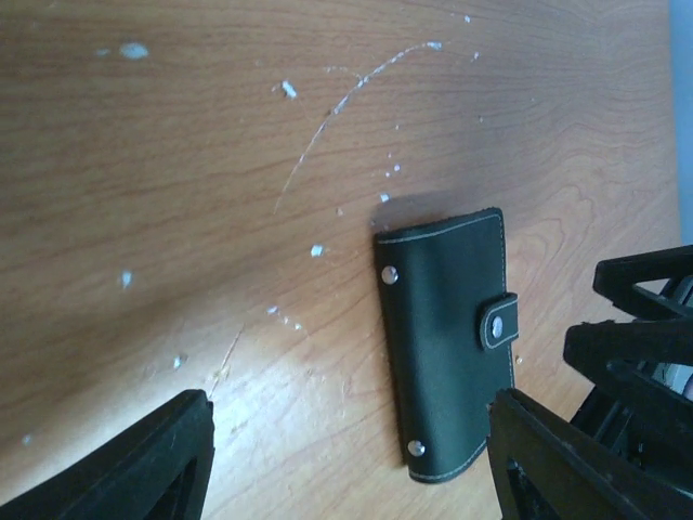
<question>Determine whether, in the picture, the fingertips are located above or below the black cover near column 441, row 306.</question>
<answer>below</answer>
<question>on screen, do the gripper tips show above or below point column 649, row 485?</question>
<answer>above</answer>
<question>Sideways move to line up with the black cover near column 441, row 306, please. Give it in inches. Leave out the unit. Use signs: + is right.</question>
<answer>1.5</answer>
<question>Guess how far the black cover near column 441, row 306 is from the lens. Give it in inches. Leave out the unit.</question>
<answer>6.8</answer>
